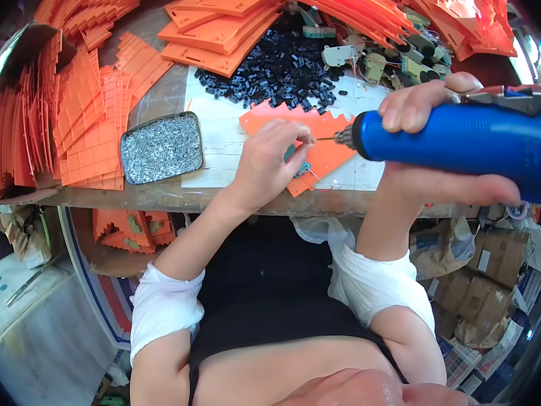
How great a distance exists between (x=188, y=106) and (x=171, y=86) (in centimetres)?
5.1

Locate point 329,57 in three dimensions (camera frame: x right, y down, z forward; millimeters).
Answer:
(96, -230, 262)

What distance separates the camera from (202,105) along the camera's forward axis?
28.1 centimetres

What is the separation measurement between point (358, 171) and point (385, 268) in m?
0.166

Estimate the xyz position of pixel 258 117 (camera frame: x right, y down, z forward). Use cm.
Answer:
(-1.6, -11.9, 27.2)

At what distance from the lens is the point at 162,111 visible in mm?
274

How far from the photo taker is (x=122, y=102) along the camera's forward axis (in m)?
0.242

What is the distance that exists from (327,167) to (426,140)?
0.210m

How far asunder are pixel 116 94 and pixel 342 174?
1.303 feet

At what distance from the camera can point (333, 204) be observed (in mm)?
331

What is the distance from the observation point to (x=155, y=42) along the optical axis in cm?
24.4

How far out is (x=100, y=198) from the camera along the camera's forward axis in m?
0.281

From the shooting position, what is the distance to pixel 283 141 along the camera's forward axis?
0.201m

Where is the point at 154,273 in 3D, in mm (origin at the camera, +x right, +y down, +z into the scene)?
(-173, 106, 263)

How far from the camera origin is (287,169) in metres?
0.234

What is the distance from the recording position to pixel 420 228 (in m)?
0.844
